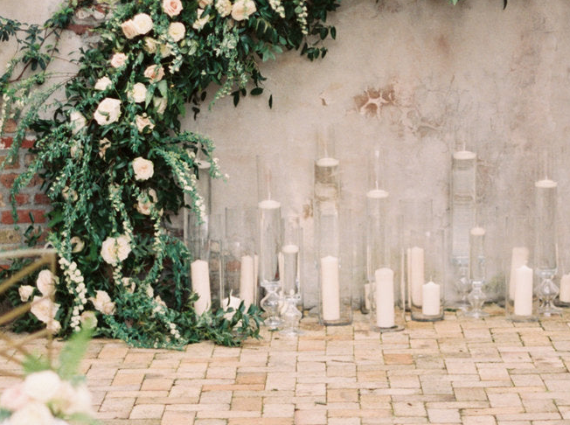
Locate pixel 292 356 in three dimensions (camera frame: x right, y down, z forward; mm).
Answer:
(36, 628, 5906)

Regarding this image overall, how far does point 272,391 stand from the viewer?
17.8 feet

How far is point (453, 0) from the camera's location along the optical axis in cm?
622

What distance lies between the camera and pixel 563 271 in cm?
649

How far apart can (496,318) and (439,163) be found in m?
0.84

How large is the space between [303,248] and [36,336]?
3.15m

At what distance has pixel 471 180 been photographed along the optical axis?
659 centimetres

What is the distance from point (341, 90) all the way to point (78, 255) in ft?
4.92

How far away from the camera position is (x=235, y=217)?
644cm

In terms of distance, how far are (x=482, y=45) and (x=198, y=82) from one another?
142 centimetres

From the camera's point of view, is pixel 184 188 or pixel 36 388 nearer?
pixel 36 388

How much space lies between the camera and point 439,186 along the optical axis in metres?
6.70

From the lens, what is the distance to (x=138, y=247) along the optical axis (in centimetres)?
624

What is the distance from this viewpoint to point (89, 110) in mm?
6282

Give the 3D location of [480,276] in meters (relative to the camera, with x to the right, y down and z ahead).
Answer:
(0.95, 0.31, 6.43)

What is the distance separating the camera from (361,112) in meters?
6.64

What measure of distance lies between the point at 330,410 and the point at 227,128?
1966mm

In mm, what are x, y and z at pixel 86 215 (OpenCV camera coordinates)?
(-900, 11, 6204)

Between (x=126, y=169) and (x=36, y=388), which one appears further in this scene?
(x=126, y=169)

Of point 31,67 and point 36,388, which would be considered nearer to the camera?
point 36,388

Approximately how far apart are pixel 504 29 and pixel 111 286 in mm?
2292
